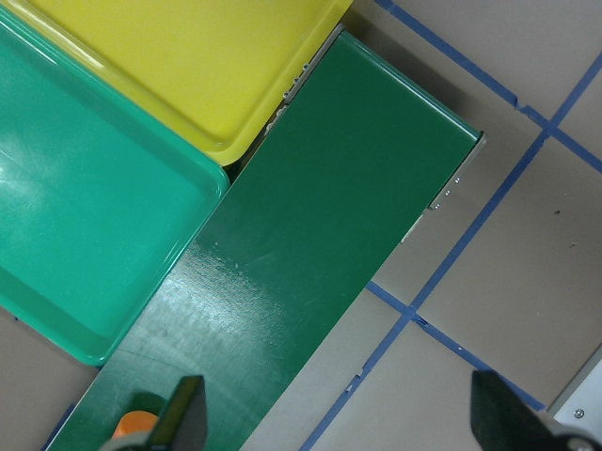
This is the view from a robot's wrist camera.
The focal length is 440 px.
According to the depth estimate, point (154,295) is 40 cm from the camera.
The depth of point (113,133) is 44 cm.
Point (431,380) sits 48 cm from the camera.
